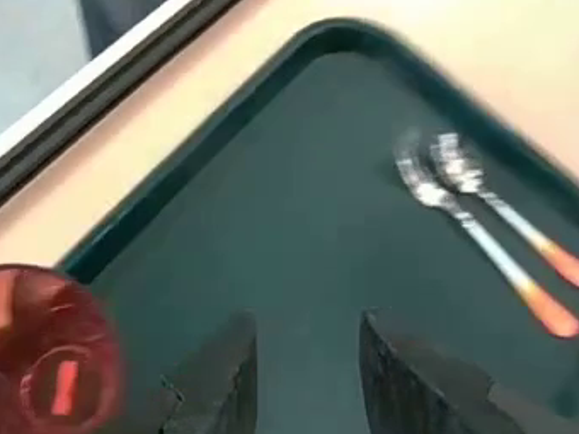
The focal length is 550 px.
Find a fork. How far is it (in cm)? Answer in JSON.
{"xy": [431, 194], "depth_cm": 45.5}
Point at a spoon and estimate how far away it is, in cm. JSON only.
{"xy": [457, 169], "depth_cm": 45.5}
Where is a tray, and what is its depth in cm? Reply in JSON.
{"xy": [273, 225], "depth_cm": 44.8}
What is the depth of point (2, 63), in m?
1.451
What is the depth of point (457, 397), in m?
0.069
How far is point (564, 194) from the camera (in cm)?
45.4
